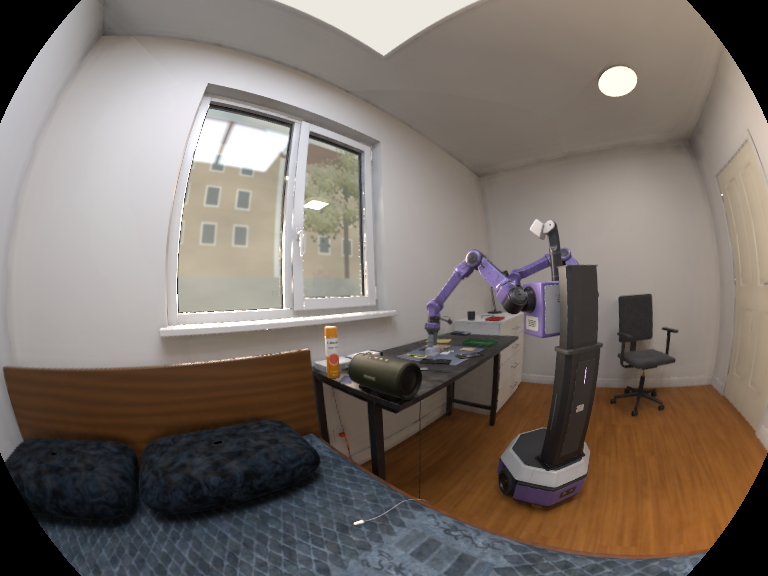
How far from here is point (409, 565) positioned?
1.032ft

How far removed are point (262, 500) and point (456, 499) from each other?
3.221 feet

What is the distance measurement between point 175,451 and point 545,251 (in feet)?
10.481

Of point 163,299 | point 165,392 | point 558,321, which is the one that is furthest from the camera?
point 558,321

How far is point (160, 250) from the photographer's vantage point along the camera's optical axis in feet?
2.354

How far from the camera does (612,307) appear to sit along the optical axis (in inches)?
71.11

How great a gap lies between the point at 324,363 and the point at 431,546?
0.883m

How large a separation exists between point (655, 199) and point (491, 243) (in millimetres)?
2100

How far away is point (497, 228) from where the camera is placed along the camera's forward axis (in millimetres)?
2762

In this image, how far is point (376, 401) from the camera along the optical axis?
0.792 metres

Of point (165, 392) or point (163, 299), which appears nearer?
point (165, 392)

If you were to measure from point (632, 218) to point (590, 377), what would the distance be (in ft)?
6.968

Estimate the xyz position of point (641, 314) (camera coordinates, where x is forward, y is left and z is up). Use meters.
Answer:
(1.446, -2.382, -0.245)

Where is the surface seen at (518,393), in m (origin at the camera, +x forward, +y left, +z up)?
(2.207, -1.400, -1.098)

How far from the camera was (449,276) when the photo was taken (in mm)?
2157

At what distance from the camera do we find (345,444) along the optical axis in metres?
1.294

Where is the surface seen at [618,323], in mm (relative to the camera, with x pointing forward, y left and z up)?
(1749, -2375, -360)

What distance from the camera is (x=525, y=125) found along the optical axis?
1687mm

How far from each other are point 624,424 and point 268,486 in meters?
2.304

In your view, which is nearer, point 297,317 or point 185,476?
point 185,476

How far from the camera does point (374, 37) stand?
0.908 m

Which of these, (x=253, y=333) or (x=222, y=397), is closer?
(x=222, y=397)

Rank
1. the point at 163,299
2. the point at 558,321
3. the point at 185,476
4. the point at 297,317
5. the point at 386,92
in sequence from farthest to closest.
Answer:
the point at 386,92 > the point at 297,317 > the point at 558,321 > the point at 163,299 > the point at 185,476
